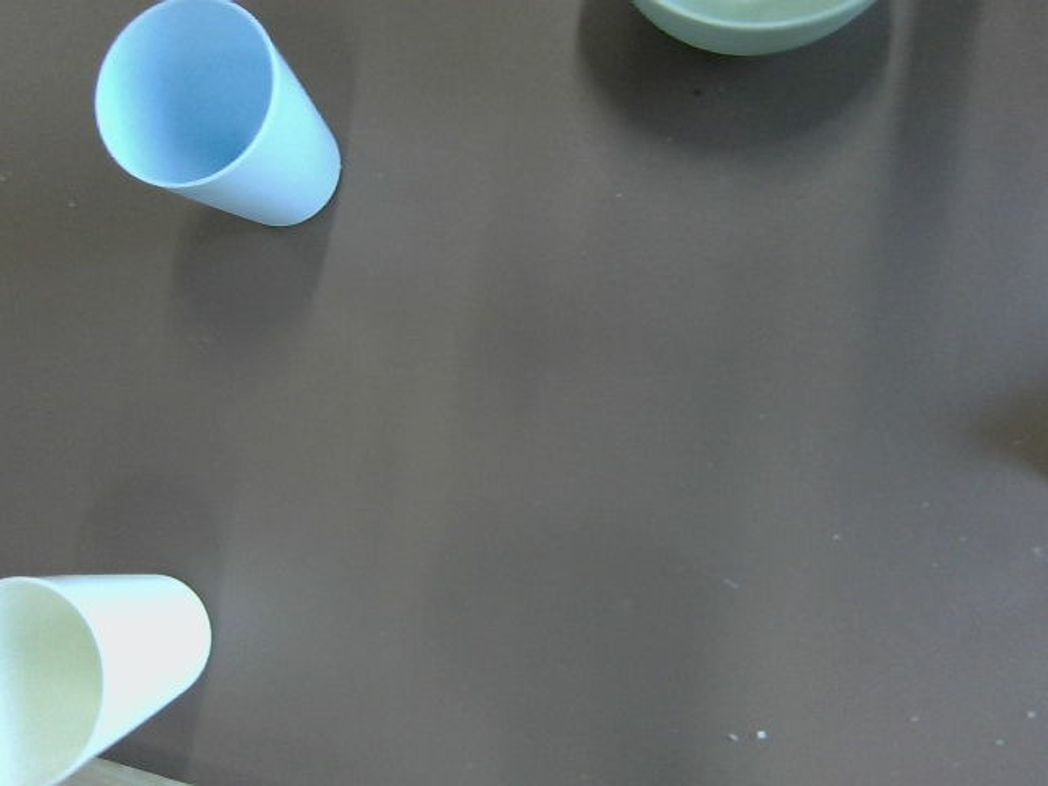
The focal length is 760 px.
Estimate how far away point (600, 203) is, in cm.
33.8
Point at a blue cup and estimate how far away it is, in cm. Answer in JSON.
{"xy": [213, 113], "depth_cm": 34.1}
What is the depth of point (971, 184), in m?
0.312
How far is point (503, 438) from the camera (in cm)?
33.5
